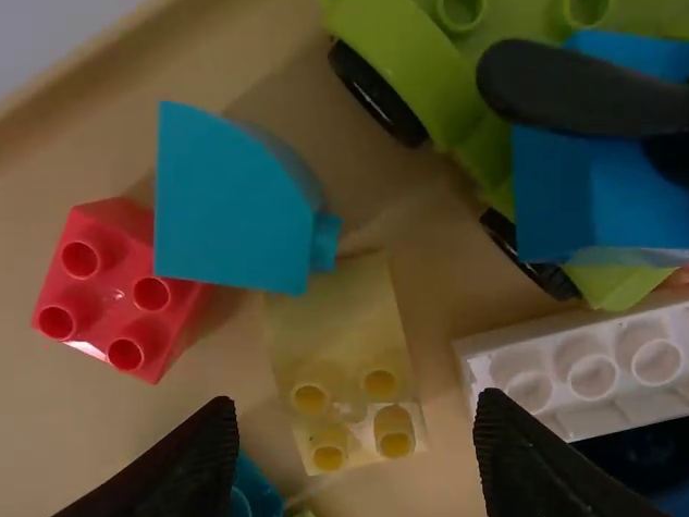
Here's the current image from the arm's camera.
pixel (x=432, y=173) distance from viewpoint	11 centimetres
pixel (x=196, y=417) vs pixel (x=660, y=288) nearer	pixel (x=196, y=417)
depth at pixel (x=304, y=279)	8 centimetres
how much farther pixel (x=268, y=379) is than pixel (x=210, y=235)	4 centimetres
